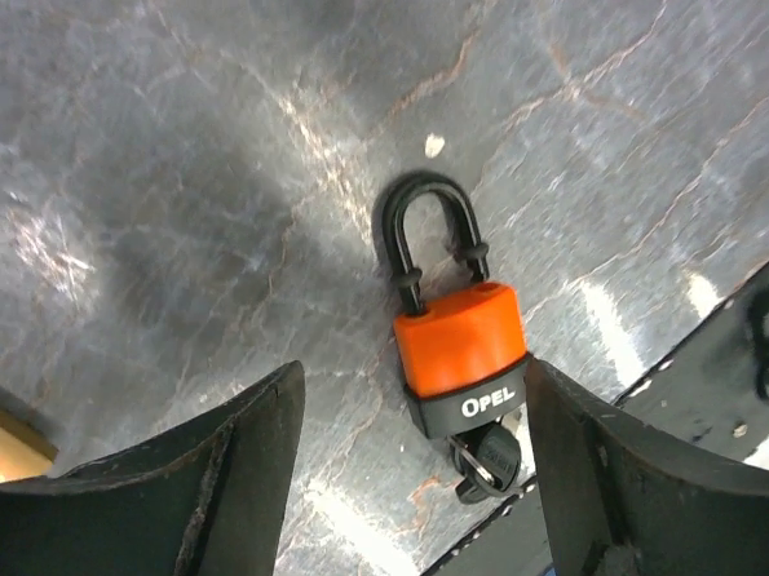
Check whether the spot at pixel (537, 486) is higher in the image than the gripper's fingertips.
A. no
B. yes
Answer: A.
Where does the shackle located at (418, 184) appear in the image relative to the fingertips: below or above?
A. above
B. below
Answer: A.
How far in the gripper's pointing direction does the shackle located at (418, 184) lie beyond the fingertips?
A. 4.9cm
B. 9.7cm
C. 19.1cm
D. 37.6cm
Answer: A.
